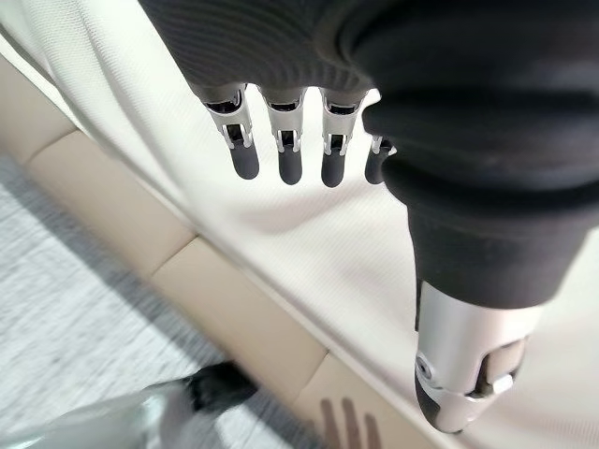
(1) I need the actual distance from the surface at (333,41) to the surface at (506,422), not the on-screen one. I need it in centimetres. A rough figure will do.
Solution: The segment joining the surface at (333,41) and the surface at (506,422) has a length of 35 centimetres.
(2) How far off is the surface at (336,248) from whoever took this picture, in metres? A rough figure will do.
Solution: The camera is separated from the surface at (336,248) by 0.29 metres.
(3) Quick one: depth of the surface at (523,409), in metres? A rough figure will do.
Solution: Relative to the camera, the surface at (523,409) sits at a depth of 0.26 metres.
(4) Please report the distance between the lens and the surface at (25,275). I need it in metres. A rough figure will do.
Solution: The surface at (25,275) is at a depth of 0.50 metres.
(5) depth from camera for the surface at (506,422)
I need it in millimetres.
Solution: From the lens, the surface at (506,422) is about 274 millimetres away.
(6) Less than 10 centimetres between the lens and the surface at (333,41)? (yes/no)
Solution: Yes
